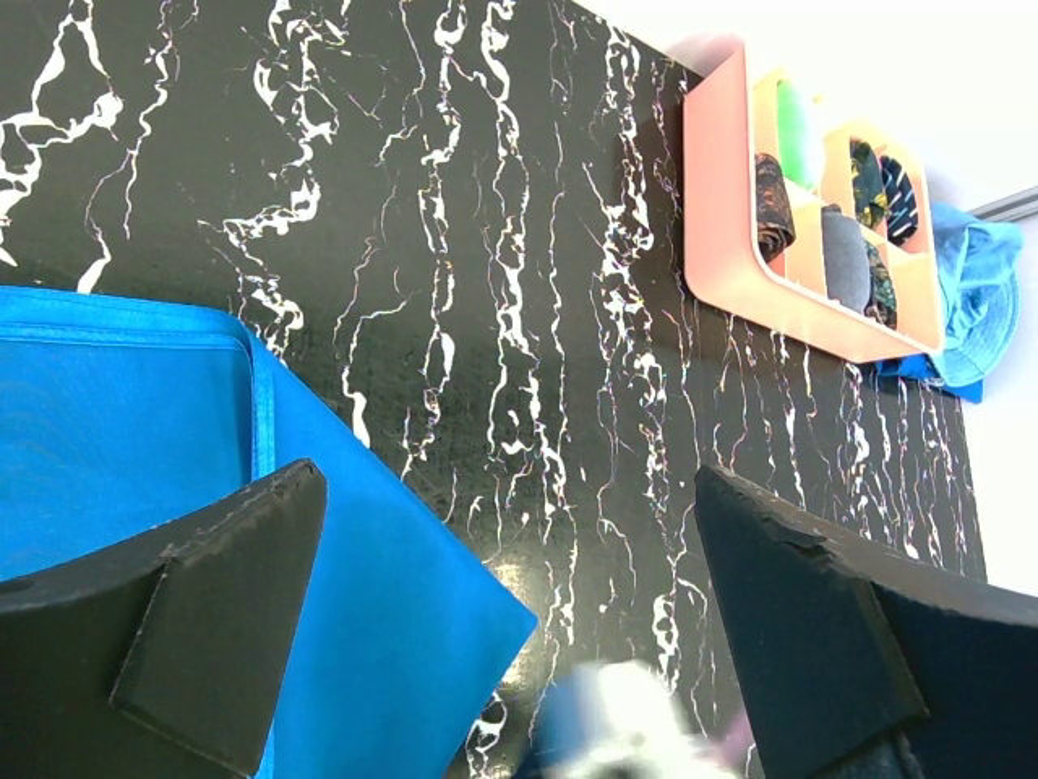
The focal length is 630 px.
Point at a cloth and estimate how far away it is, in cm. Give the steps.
Pixel: (776, 231)
Edge pixels: (773, 157), (777, 254)
Size in the image = √((777 − 773)² + (254 − 157)²) = 97 px
Physical size ≈ 8.0 cm
Distance = focal length × physical size / size in the image = 630 × 8.0 / 97 = 52.0 cm
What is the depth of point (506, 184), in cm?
47.0
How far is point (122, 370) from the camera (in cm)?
31.1
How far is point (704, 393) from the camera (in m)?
0.55
